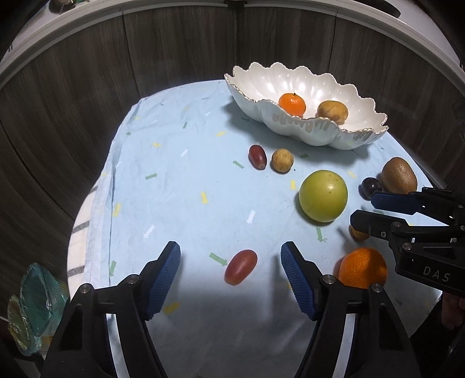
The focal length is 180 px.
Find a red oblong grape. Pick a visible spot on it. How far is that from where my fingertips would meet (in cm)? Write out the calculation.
Where the fingertips would meet: at (229, 244), depth ~ 13.1 cm
Red oblong grape: at (243, 263), depth ~ 12.5 cm
Forward = object depth - fingertip depth = 12.5 - 13.1 = -0.6 cm
Right of the fingertips ~ 1.0 cm
Down from the fingertips ~ 1.3 cm
Distance = sqrt(forward**2 + right**2 + down**2) = sqrt((-0.6)**2 + 1.0**2 + 1.3**2) = 1.7 cm
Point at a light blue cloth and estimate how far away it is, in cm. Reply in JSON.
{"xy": [186, 134], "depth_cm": 24.1}
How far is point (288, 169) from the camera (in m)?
0.193
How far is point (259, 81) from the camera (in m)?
0.302
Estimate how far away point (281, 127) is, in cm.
19.5
